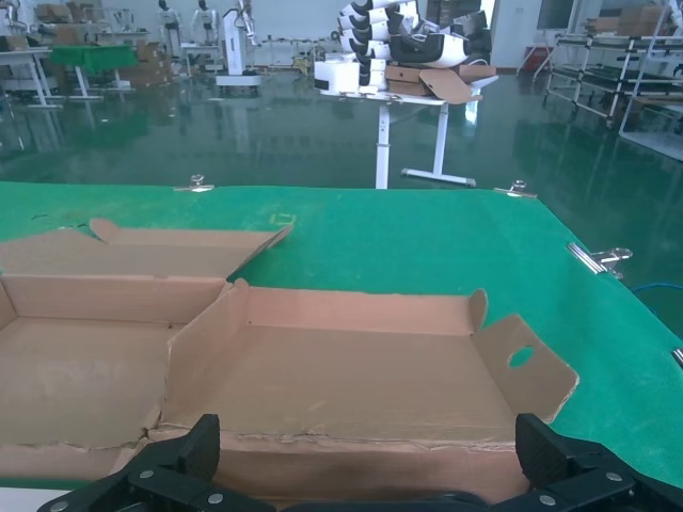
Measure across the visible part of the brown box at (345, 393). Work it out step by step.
Real size ≈ 24.9 cm
Edges: (167, 386), (562, 403)
Size in pixels = √((562 - 167)² + (403 - 386)²) = 395 px
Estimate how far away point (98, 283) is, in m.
0.410
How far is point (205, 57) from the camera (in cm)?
494.2
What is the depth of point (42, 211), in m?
0.671
